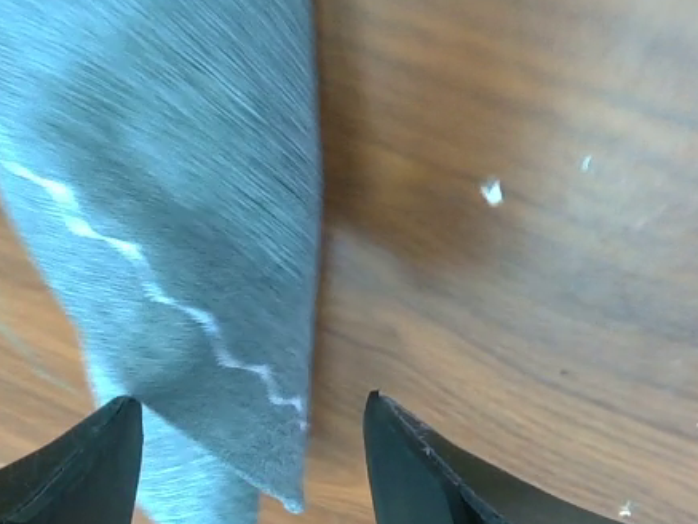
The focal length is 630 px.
Prompt: The cloth at (136, 72) within 3.6 centimetres of the fingers' ends? Yes or no?
Response: no

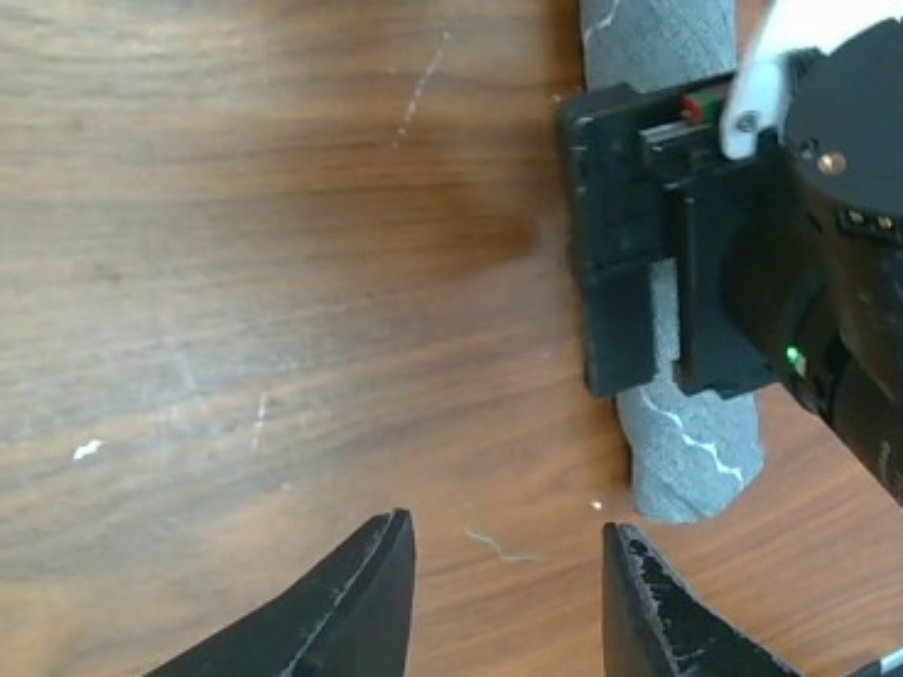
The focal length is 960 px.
Prompt: The cloth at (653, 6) within 61 centimetres of the fingers' ends? Yes or no?
Response: yes

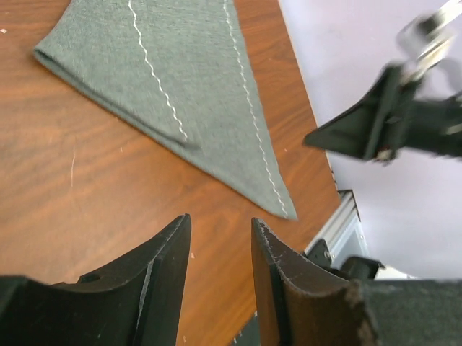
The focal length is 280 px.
Prompt: The cloth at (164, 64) within 10 centimetres of the fingers' ends? Yes or no?
Response: no

